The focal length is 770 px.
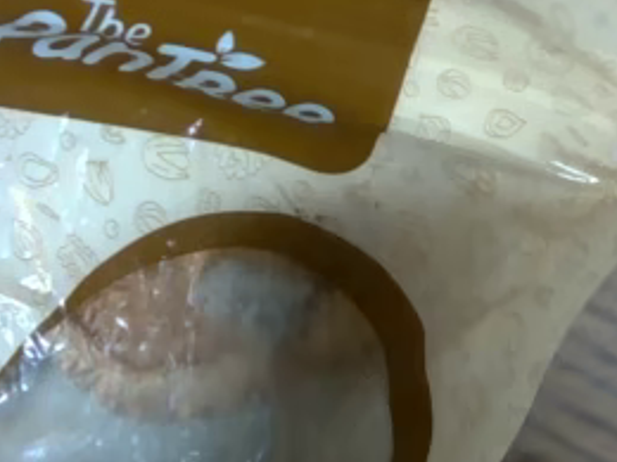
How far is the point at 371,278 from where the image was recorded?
4.25 inches

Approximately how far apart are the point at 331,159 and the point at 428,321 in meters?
0.027

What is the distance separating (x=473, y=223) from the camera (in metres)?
0.110

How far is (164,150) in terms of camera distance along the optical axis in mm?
108

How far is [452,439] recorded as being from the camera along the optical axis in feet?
0.363

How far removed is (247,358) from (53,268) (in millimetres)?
30

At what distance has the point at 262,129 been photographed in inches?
4.27

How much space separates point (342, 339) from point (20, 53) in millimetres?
62

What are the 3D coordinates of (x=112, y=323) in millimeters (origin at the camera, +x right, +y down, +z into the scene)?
(-27, 13, 111)

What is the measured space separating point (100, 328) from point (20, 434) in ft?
0.062

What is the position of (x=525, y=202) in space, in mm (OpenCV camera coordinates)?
(32, -4, 111)

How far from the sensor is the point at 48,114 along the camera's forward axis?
11.1 cm

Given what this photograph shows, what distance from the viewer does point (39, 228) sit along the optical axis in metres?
0.112

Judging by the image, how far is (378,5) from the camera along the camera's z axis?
11.6cm

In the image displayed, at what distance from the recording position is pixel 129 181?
4.30 inches

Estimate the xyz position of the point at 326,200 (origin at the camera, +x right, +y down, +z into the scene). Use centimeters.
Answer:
(0.3, -0.4, 10.7)

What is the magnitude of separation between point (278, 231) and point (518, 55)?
0.148 feet
